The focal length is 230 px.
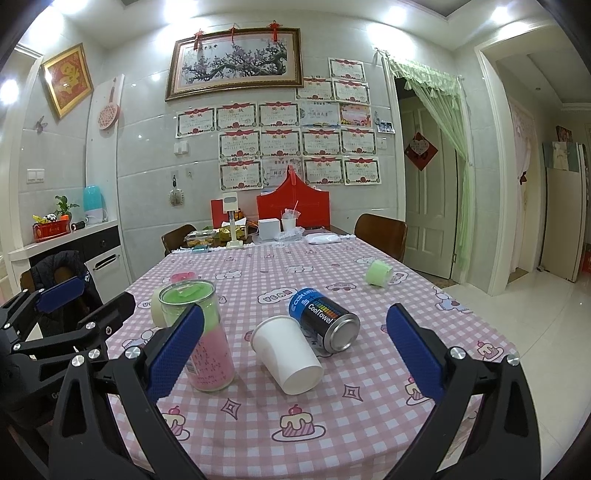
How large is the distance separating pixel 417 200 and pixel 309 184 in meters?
1.477

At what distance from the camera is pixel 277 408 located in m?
0.211

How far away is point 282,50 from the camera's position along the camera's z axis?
3.985 ft

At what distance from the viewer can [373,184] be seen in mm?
1535

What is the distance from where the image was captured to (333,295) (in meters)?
0.491

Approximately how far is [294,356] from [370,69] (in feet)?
6.315

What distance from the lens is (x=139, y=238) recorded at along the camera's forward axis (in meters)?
1.386

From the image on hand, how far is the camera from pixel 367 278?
0.513 meters

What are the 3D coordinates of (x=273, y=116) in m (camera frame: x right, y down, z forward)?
(-0.131, -0.824, 1.348)

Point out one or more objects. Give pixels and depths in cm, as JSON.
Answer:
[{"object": "red bag", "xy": [314, 206], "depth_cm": 129.6}, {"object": "white paper cup", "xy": [288, 353], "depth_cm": 23.8}, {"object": "green cup", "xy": [379, 272], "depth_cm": 49.2}]

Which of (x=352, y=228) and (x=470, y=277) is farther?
(x=470, y=277)

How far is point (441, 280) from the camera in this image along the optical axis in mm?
2081

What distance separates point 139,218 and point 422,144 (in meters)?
2.712

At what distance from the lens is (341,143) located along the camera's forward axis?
4.732 feet

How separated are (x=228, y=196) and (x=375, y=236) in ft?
2.281

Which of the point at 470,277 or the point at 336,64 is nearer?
the point at 336,64

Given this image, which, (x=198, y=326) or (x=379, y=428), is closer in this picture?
(x=198, y=326)

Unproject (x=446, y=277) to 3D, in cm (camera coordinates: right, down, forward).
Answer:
(164.7, 38.8, 205.4)
